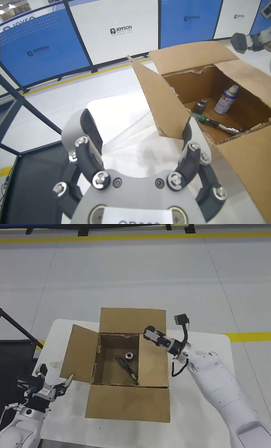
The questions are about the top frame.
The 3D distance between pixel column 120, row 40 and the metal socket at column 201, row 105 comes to 2129 mm.
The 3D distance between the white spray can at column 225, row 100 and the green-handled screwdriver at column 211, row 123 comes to 88 mm.
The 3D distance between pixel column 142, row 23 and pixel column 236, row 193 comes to 2408 mm.
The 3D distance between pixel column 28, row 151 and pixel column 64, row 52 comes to 1899 mm.
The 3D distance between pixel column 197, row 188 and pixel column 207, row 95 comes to 327 mm.
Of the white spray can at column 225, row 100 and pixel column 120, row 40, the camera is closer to the white spray can at column 225, row 100.
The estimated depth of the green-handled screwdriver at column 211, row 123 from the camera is 323 mm.
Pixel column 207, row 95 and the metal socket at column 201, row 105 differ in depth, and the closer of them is the metal socket at column 201, row 105.
